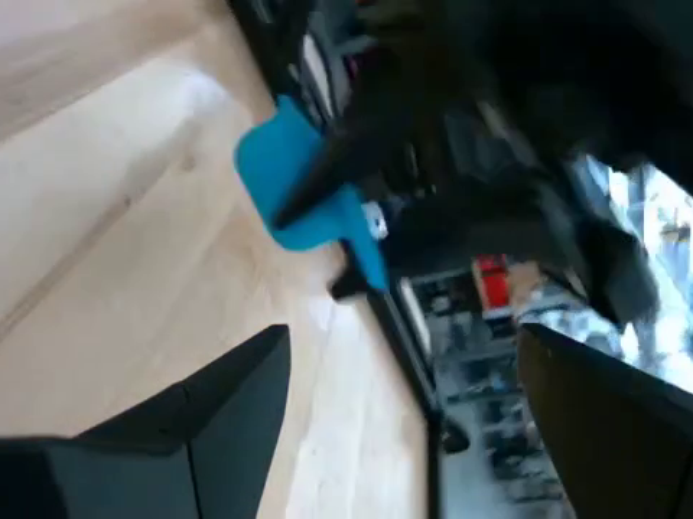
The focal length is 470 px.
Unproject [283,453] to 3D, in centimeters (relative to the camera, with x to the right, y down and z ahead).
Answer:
(-3.8, 11.7, 28.0)

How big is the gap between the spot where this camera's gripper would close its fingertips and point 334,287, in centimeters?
6.5

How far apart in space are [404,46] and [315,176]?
45mm

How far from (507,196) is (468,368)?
3915 millimetres

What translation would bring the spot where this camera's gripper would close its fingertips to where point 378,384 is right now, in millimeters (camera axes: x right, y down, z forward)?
(20, 108, 365)

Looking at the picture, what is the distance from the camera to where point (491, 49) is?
0.424 feet

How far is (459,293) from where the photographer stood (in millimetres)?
4003

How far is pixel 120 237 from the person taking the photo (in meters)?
0.199

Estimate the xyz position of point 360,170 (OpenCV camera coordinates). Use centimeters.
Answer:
(0.4, -2.7, 14.3)

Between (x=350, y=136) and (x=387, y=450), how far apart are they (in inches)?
15.33

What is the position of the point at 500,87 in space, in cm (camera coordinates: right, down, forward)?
(4.5, -5.1, 13.7)

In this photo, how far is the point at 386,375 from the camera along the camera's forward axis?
1.647ft

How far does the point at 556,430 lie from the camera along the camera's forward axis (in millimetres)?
88

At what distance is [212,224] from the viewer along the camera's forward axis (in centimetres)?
26.4

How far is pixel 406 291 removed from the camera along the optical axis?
61.0 centimetres

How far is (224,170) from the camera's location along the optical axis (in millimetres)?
287

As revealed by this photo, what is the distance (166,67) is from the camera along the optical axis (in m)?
0.254

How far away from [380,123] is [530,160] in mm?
57

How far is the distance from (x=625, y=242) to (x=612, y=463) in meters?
0.106

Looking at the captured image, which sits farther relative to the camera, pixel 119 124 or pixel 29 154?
pixel 119 124

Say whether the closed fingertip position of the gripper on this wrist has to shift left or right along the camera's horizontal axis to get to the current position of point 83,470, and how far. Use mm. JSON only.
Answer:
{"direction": "left", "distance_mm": 35}

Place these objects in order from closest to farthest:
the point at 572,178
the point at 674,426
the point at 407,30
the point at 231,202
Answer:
the point at 674,426, the point at 407,30, the point at 572,178, the point at 231,202

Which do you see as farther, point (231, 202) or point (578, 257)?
point (231, 202)

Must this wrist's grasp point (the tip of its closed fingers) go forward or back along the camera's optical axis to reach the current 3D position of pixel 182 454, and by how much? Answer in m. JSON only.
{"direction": "back", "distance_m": 0.052}

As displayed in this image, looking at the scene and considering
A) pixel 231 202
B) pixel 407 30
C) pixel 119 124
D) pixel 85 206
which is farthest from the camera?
pixel 231 202

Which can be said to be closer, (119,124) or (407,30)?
(407,30)

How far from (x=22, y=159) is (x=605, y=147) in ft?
0.629
